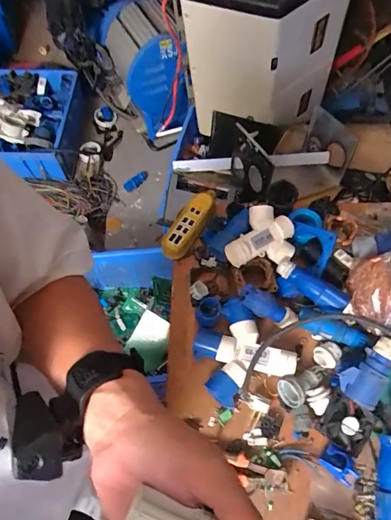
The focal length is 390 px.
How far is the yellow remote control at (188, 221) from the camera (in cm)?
89.7
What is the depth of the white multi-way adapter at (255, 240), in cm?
79.8
